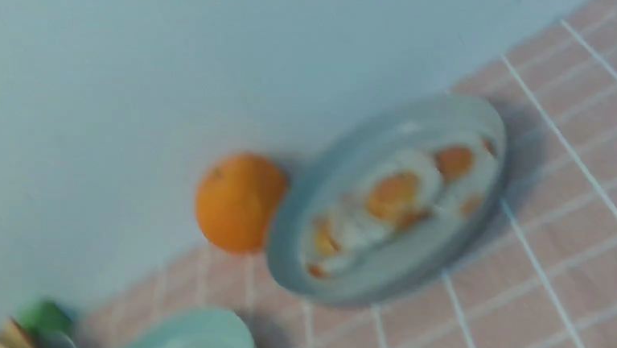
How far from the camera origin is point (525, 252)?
409mm

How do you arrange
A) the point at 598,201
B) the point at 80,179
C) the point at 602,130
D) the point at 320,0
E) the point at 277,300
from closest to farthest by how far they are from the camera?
the point at 598,201
the point at 602,130
the point at 277,300
the point at 320,0
the point at 80,179

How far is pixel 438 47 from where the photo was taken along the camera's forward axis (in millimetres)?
589

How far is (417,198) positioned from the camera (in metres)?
0.481

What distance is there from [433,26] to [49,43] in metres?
0.292

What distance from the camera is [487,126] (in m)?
0.505

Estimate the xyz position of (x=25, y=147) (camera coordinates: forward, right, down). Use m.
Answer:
(0.594, -0.230, -0.021)

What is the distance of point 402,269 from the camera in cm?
43.7

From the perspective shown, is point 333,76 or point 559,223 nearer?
point 559,223

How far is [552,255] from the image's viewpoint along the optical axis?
39.6 centimetres

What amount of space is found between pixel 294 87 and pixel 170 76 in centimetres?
9.8

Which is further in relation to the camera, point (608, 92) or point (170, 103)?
point (170, 103)

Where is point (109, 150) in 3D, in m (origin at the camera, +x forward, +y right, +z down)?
(0.602, -0.164, -0.019)

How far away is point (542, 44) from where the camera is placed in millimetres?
571

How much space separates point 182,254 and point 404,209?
25.5 centimetres

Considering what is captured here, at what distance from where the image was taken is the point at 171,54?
1.868ft

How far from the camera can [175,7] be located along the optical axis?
21.78 inches

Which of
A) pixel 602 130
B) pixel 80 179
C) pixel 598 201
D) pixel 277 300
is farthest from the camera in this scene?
pixel 80 179

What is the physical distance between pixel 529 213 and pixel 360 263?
11.5 cm

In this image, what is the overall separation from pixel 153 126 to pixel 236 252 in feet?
0.404

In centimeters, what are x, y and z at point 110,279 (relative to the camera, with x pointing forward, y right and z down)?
(66.2, -18.2, 9.7)

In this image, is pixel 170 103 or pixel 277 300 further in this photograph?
pixel 170 103
